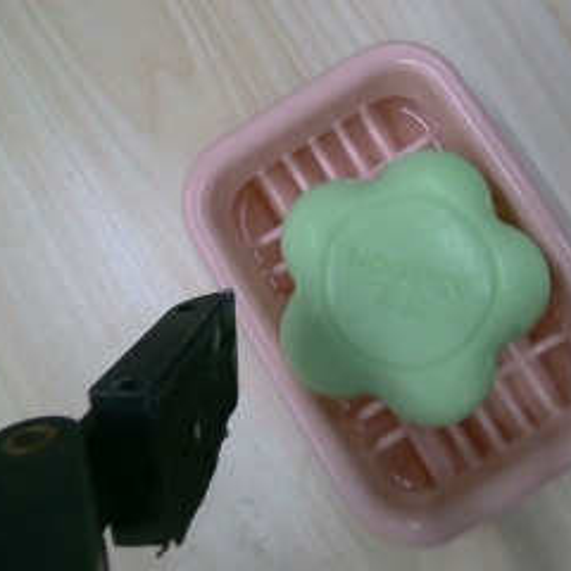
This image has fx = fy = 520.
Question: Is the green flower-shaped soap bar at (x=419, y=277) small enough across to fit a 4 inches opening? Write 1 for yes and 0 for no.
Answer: 1

